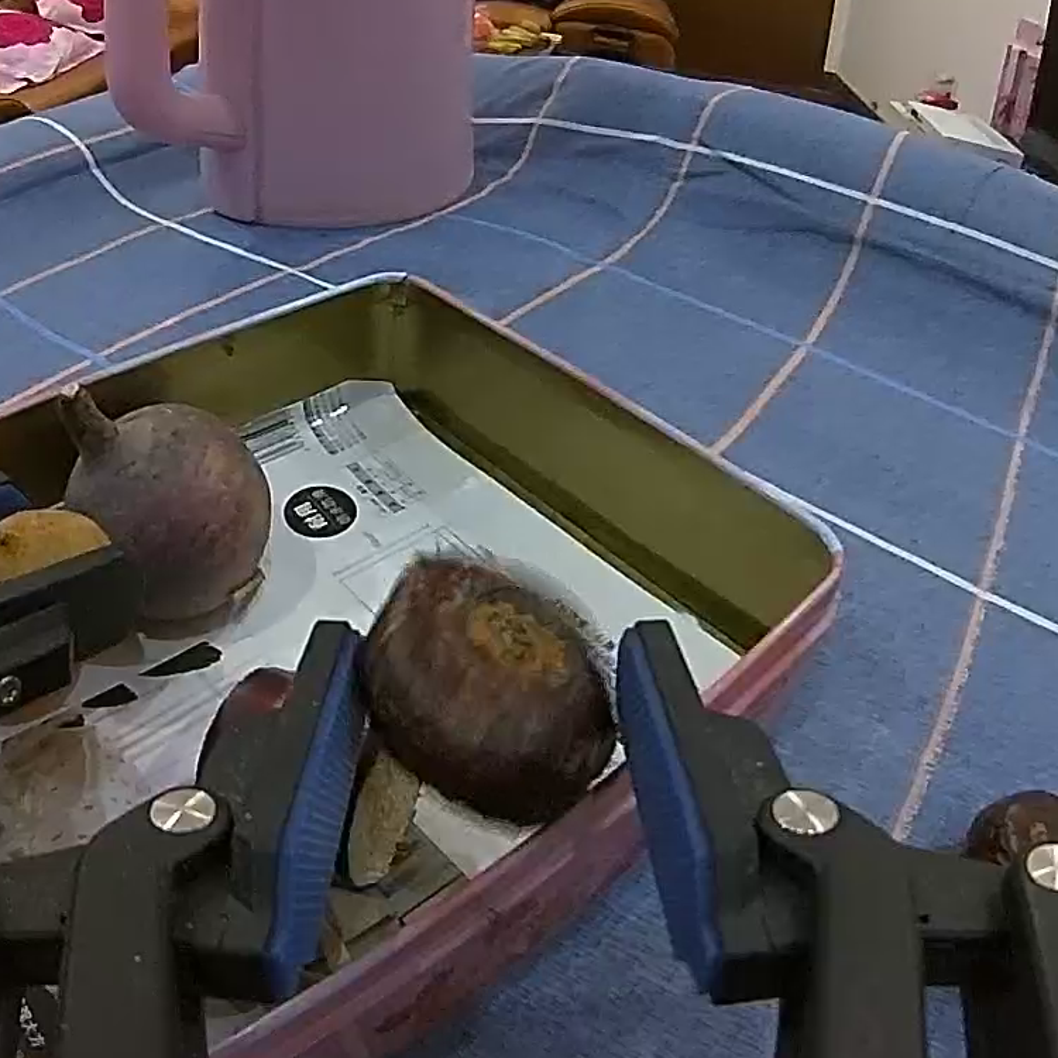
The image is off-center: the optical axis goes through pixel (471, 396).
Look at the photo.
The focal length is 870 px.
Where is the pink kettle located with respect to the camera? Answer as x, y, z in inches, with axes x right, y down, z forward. (-2.6, -5.3, 13.8)
